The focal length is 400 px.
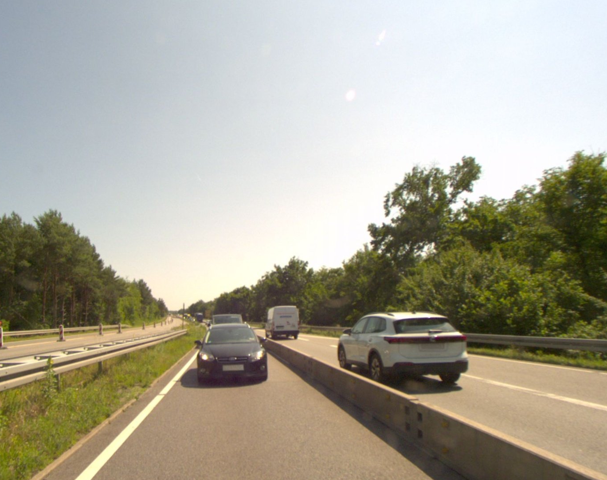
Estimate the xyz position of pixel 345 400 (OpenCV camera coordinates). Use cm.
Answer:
(74, 295, 728)

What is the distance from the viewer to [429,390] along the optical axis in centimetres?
678

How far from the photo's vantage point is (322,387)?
8990 millimetres

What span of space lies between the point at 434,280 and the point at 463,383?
1937 cm

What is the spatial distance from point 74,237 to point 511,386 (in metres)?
52.0

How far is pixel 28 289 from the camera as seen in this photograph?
40.3 metres

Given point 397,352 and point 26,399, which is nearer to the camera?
point 26,399

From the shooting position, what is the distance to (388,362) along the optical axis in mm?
8269

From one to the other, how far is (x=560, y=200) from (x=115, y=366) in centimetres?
2855

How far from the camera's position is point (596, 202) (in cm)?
2867

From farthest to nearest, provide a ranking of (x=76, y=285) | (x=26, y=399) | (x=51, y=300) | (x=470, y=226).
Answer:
(x=76, y=285), (x=51, y=300), (x=470, y=226), (x=26, y=399)

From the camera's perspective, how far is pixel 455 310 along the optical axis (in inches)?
869

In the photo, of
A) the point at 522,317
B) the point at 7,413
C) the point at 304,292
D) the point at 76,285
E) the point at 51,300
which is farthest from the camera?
the point at 304,292

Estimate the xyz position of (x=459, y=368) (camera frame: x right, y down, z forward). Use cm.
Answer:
(230, 198, 641)

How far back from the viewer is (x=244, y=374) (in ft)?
29.5

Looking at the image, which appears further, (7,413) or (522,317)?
(522,317)

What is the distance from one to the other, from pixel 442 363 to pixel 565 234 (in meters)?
28.1

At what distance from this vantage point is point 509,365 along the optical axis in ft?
21.8

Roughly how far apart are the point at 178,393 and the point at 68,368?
2768 mm

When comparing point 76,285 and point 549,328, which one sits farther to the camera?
point 76,285

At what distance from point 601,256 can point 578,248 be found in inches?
80.3

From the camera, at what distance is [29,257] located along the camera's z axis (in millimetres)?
41472

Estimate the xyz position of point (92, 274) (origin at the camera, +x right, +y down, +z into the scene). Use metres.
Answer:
(-29.05, 4.39, 51.48)
